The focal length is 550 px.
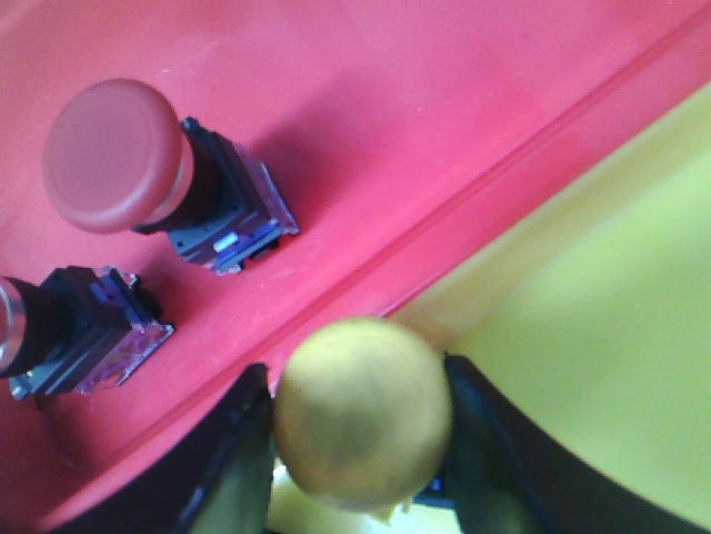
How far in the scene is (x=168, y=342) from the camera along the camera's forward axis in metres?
0.20

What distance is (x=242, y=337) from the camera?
19.7 cm

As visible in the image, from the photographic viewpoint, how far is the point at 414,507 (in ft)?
0.57

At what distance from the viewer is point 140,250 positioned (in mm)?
214

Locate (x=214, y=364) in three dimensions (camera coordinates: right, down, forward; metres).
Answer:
(-0.050, 0.040, 0.199)

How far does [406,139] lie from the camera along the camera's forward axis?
191mm

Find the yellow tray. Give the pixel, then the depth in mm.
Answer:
(601, 310), 167 mm

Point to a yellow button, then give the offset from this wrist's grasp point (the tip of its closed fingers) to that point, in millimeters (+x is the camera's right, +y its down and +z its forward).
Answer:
(361, 412), offset (-1, -4, -18)

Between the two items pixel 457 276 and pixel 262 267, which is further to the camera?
pixel 262 267

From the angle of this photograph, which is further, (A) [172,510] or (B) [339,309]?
(B) [339,309]

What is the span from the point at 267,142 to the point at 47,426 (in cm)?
13.8

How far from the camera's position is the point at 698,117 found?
15.9 centimetres

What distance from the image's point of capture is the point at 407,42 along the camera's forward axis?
7.73 inches

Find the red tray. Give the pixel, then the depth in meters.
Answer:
(333,111), 0.200 meters

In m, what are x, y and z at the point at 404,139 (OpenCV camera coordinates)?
(0.018, -0.040, 0.191)

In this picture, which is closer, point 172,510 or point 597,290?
point 172,510

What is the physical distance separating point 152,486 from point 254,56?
0.584 feet

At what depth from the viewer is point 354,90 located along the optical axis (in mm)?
199

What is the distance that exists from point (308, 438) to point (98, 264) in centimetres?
15.5

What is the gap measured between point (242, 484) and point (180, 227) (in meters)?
0.09
